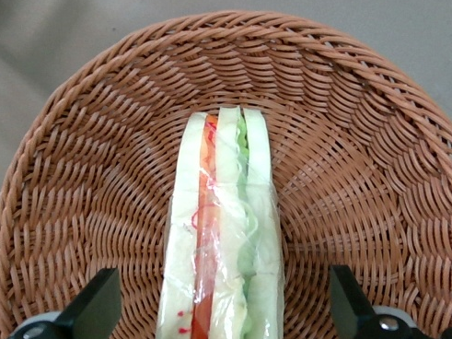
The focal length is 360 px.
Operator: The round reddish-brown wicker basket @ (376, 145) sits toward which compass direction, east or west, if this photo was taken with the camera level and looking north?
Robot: east
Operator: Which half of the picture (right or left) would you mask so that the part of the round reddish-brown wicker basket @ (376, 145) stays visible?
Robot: left
